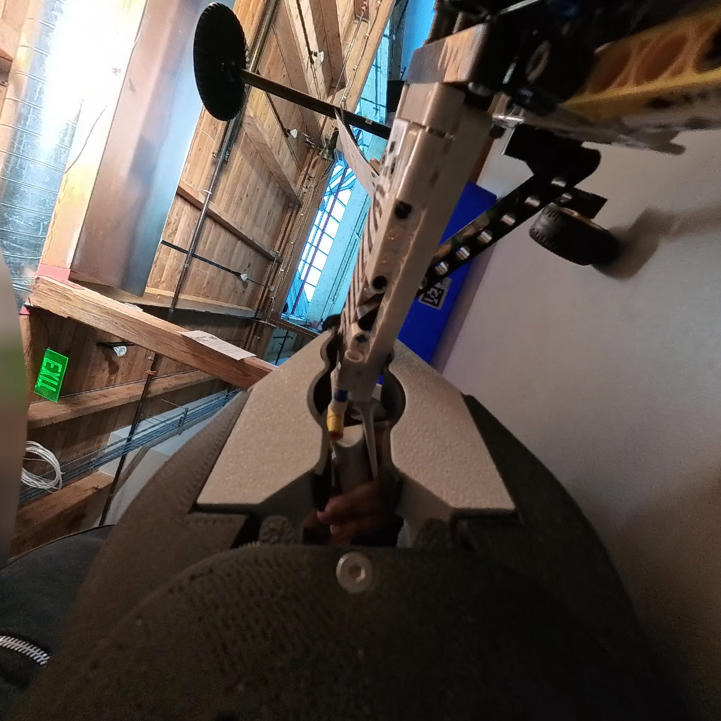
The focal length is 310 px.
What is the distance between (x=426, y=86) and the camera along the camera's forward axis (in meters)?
0.074

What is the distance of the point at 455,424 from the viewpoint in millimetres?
83

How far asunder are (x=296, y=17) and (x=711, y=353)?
6434 millimetres

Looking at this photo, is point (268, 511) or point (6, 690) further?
point (6, 690)

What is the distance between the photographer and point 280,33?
13.224 ft

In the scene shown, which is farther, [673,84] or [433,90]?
[433,90]

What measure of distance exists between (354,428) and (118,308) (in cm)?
233.2

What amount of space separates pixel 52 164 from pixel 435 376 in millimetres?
2429

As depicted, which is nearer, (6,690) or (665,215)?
(665,215)

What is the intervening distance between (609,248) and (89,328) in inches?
162.14

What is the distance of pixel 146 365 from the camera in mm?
4177

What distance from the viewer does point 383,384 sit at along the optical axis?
0.107m

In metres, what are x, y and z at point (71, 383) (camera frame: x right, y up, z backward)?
(-2.976, -0.250, -3.163)

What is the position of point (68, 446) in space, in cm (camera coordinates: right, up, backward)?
(-323.5, -96.0, -339.3)

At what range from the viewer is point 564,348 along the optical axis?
13.3 centimetres

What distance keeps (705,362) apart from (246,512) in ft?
0.368

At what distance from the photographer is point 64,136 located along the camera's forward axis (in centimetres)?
160.0

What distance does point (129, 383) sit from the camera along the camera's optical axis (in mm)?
3996

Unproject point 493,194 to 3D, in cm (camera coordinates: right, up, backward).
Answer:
(15.9, 19.8, -37.2)

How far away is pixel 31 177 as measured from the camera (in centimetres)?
154.6

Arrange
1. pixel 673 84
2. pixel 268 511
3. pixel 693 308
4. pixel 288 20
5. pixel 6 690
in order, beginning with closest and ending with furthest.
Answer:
pixel 673 84 < pixel 268 511 < pixel 693 308 < pixel 6 690 < pixel 288 20

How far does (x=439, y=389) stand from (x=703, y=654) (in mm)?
70

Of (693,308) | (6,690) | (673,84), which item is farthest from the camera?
(6,690)
